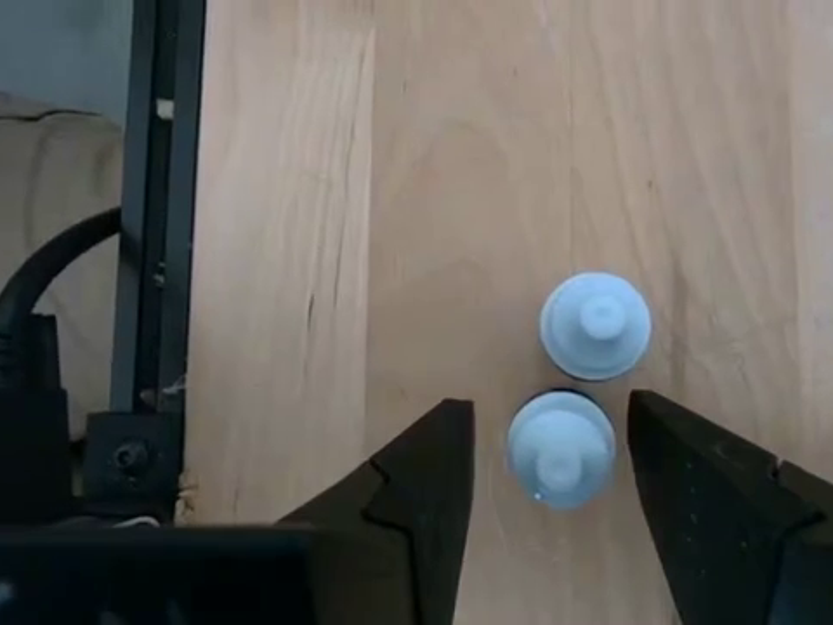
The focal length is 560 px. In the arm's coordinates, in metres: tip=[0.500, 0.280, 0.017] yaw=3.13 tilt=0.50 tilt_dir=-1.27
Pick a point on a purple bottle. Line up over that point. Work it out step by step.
Purple bottle: pixel (561, 450)
Going straight down, the gripper lands at: (552, 409)
Gap right in the picture ≈ 0.003 m
Gap up in the picture ≈ -0.004 m
Picture right, in the arm's axes = (cos(yaw), sin(yaw)) = (cos(3.13), sin(3.13)) = (-1.000, 0.012)
Picture up, in the arm's axes = (-sin(yaw), cos(yaw)) = (-0.012, -1.000)
Move = gap right × picture right + gap up × picture up = 0.003 × (-1.000, 0.012) + (-0.004) × (-0.012, -1.000) = (-0.003, 0.004) m
New position = tip + move = (0.500, 0.280) + (-0.003, 0.004) = (0.497, 0.284) m
Distance to move = √((-0.003)² + 0.004²) = 0.005 m
Lined up before moving (within 0.02 m)? 0.005 < 0.02, so yes
